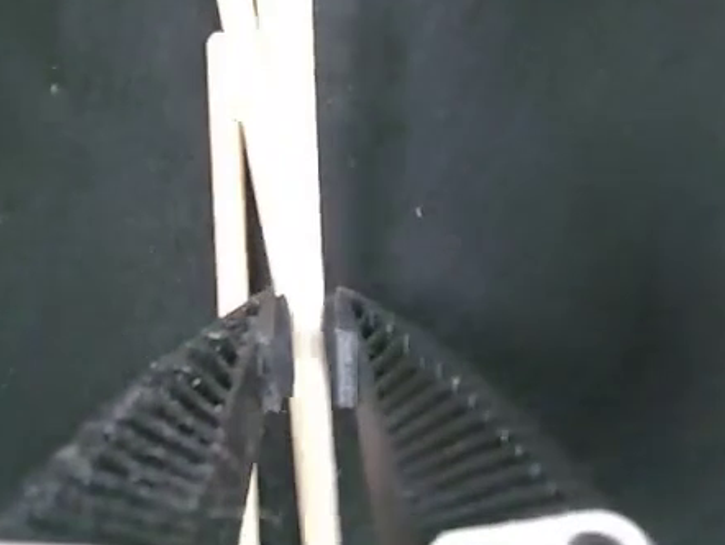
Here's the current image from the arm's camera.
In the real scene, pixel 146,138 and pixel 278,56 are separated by 3.0 cm, point to point.
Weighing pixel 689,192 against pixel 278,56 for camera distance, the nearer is pixel 278,56.
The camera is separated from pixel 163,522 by 8.5 cm.
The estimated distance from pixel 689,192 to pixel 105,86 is 11.6 cm.
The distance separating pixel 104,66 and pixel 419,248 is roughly 6.9 cm.
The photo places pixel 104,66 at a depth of 13.4 cm.
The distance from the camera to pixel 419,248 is 15.0 cm.
